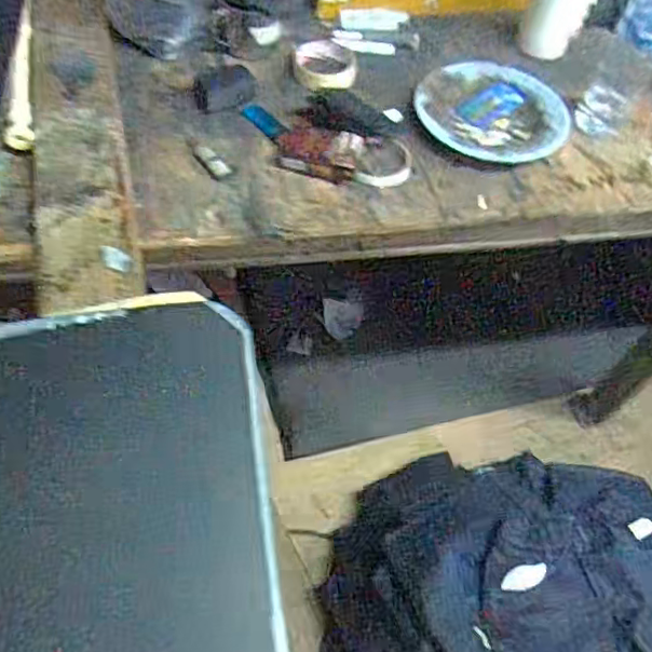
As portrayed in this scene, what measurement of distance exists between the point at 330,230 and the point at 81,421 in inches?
13.26

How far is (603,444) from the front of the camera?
59.58 inches

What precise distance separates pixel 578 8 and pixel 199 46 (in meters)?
0.529

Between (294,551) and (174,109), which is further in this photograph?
(294,551)

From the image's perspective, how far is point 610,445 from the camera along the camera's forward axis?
1.512 m

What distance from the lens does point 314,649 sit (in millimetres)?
1225

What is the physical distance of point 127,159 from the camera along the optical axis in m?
0.712

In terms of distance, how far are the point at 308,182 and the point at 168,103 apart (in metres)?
0.238

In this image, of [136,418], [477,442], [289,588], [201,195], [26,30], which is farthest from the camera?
[477,442]

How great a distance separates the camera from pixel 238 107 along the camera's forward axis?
32.17 inches

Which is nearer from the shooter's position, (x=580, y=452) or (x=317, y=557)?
(x=317, y=557)

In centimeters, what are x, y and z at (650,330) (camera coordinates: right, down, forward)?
(59.9, 0.9, 116.4)

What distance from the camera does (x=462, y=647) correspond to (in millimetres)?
1148

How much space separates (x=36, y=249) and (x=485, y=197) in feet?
1.664

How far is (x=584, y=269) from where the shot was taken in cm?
116.6

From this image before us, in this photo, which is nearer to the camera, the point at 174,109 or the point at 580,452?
the point at 174,109

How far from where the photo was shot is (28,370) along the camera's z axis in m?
0.531

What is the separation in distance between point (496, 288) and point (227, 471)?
33.34 inches

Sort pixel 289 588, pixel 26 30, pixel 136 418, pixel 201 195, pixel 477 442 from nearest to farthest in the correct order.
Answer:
1. pixel 136 418
2. pixel 201 195
3. pixel 26 30
4. pixel 289 588
5. pixel 477 442

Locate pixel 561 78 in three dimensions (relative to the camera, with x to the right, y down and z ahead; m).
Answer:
(0.347, -0.365, 0.928)

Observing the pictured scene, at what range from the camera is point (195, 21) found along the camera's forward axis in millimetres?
837

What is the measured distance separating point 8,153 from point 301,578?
95.8 cm

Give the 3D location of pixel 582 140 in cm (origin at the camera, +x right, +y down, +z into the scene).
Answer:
(35.1, -25.3, 86.2)
